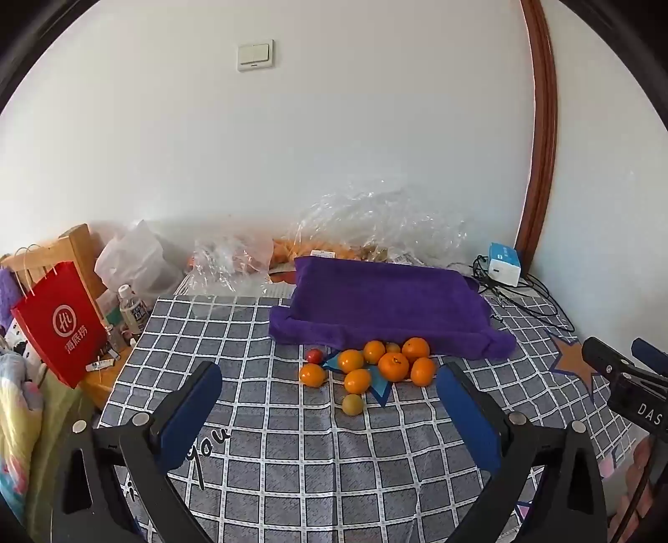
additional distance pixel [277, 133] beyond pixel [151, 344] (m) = 0.172
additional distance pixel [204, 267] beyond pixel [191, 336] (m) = 0.092
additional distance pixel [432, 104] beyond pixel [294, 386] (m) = 0.160
